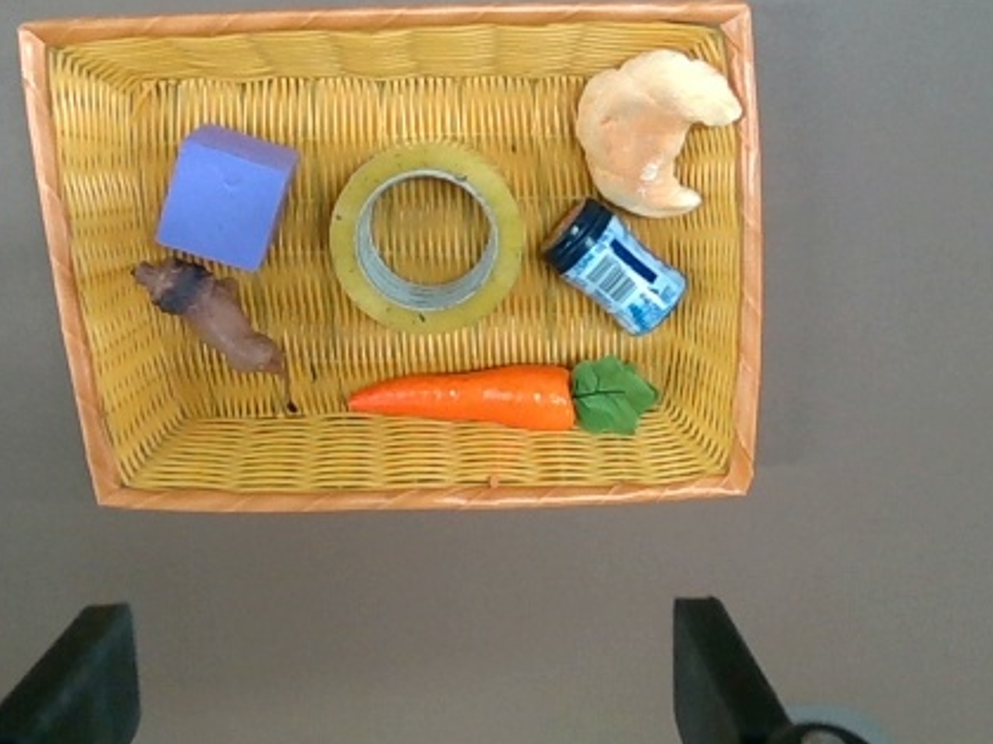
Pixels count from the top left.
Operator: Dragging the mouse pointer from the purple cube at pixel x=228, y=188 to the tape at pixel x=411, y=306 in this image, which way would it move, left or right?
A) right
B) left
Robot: A)
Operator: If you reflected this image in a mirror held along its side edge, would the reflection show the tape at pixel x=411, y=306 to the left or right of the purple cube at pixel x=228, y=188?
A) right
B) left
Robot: B)
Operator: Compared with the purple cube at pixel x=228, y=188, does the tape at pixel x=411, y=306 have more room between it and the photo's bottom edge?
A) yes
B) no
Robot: B)
